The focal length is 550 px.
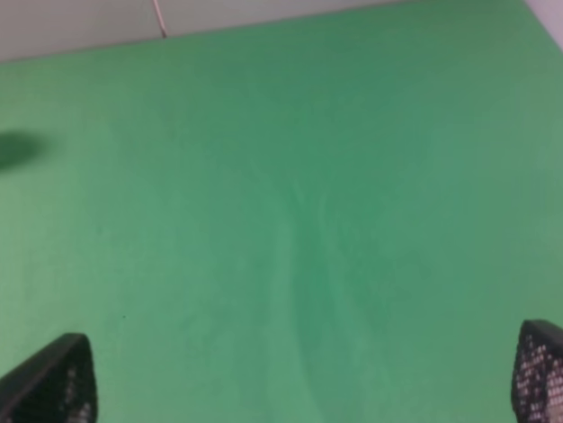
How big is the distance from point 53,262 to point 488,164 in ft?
1.249

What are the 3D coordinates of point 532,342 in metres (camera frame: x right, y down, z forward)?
(0.047, 0.025, 0.104)

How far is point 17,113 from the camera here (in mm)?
574

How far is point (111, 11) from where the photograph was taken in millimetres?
604

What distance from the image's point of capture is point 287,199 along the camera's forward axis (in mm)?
478

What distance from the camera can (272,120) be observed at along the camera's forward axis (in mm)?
545

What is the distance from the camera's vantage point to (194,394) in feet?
1.215

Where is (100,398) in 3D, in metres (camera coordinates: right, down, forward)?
(-0.122, 0.126, 0.372)

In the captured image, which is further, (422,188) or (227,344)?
(422,188)

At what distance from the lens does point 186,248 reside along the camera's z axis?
17.71 inches

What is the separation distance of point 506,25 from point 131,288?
1.612ft

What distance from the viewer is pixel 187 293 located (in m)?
0.422

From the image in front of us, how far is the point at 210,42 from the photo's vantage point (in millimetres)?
634

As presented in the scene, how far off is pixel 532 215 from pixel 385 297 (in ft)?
0.481

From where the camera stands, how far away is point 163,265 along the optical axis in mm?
440

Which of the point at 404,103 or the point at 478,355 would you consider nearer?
the point at 478,355

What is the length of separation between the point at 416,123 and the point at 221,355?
0.290 metres

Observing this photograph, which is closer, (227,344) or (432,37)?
(227,344)

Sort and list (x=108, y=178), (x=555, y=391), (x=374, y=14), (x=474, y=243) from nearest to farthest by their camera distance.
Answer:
(x=555, y=391) < (x=474, y=243) < (x=108, y=178) < (x=374, y=14)

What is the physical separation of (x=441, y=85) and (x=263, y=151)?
198 millimetres

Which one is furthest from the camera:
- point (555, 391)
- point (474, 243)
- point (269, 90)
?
point (269, 90)

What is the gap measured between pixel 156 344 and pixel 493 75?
0.422 meters

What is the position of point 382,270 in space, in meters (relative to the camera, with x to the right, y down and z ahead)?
(0.078, 0.046, 0.425)
